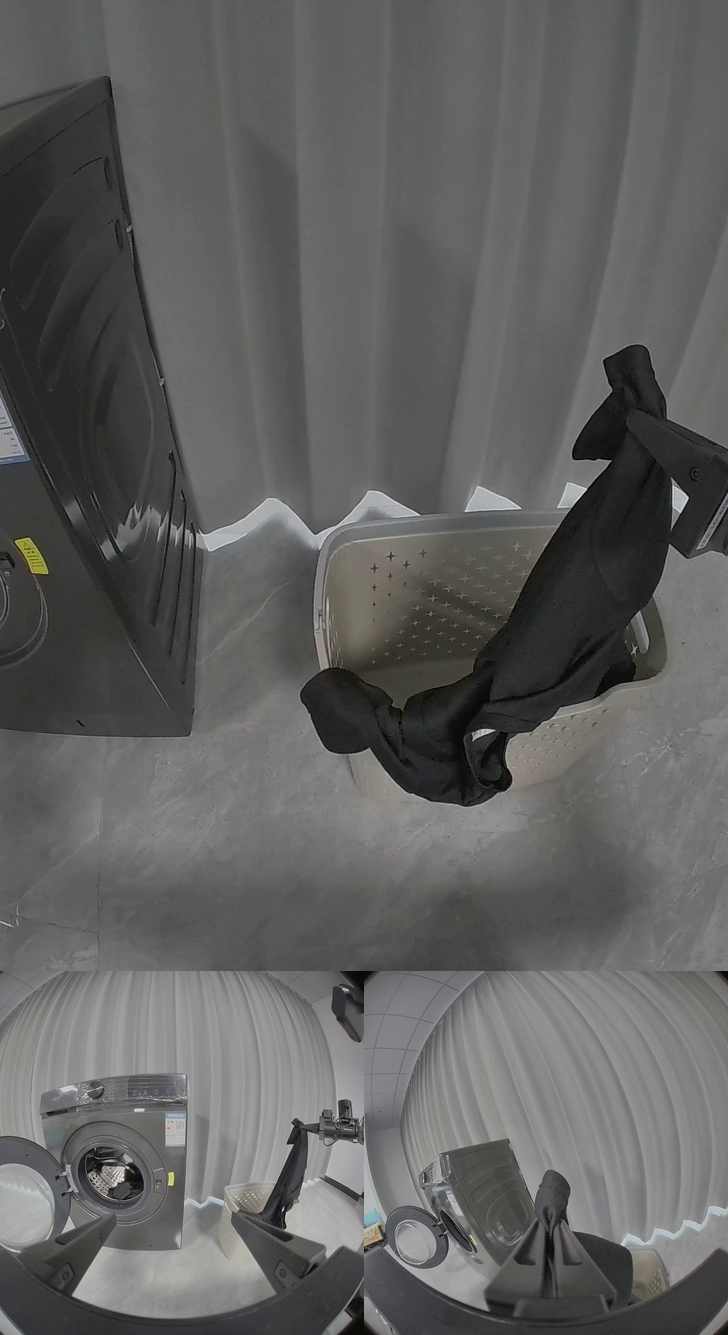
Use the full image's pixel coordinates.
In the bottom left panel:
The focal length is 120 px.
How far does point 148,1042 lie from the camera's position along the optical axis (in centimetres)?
61.6

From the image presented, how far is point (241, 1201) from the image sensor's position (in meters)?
0.677

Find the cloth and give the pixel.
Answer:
(292,1179)

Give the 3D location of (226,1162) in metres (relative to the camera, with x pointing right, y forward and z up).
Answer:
(0.346, 0.930, -0.074)

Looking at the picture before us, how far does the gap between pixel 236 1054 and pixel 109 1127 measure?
3.051ft

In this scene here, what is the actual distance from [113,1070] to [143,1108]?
627mm

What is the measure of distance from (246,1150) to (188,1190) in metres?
0.571

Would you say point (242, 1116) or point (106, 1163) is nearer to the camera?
point (106, 1163)

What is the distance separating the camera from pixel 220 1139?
35.82 inches

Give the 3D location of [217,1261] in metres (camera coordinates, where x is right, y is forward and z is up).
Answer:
(0.198, 0.514, -0.580)

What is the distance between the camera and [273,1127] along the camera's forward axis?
873 millimetres

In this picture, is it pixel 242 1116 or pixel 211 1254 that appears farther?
pixel 242 1116

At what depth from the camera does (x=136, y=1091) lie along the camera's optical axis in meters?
0.334

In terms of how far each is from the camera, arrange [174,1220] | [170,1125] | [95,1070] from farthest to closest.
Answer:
[95,1070], [174,1220], [170,1125]

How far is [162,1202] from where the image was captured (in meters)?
0.468

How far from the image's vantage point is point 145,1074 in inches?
13.14

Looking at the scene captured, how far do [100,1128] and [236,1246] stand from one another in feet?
2.507

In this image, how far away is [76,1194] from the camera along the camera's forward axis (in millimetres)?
417
